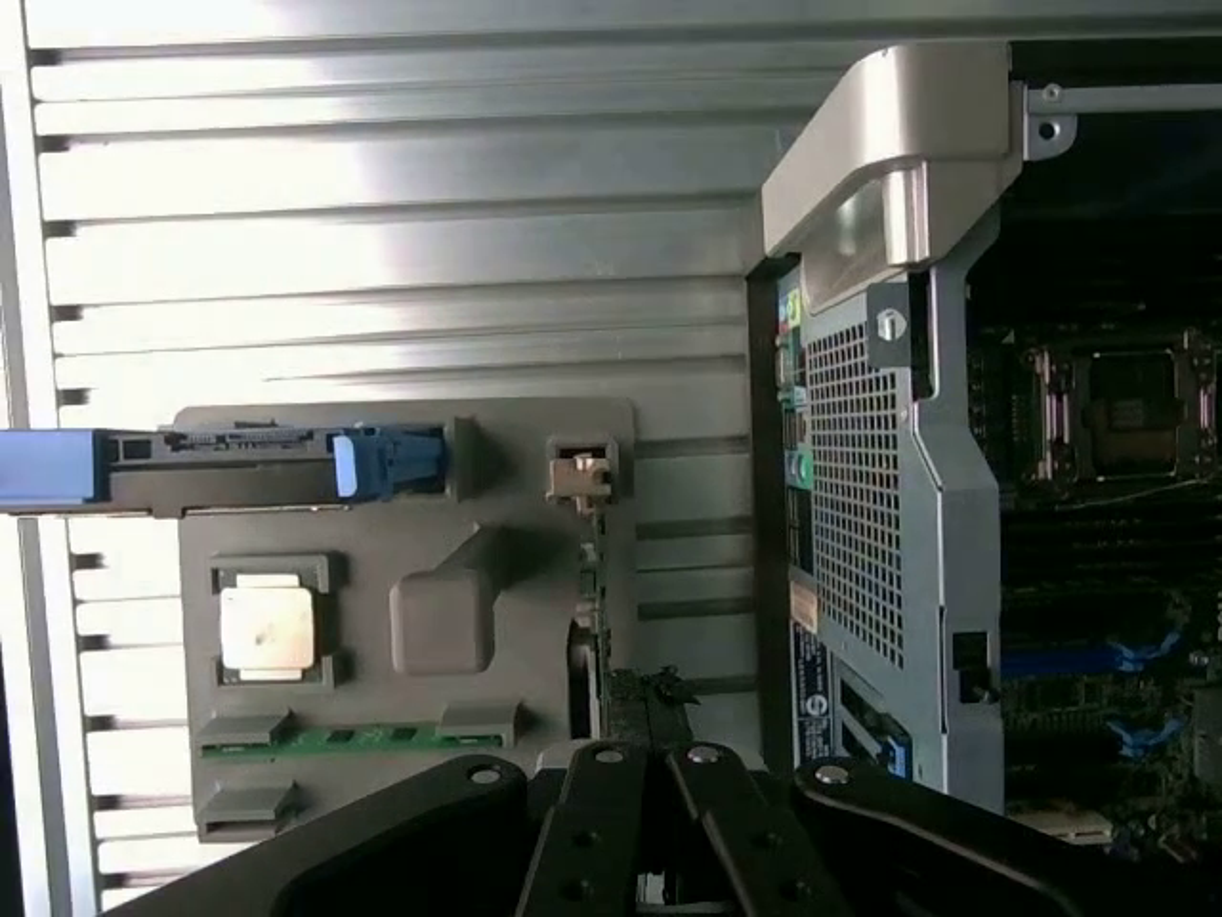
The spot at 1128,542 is 0.7 inches above the table.
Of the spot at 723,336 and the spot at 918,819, the spot at 723,336 is lower.
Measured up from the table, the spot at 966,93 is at 6.6 inches.
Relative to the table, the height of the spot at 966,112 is 6.6 inches.
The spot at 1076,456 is 0.8 inches above the table.
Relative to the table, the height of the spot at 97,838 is 0.0 inches.
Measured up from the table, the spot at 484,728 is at 1.1 inches.
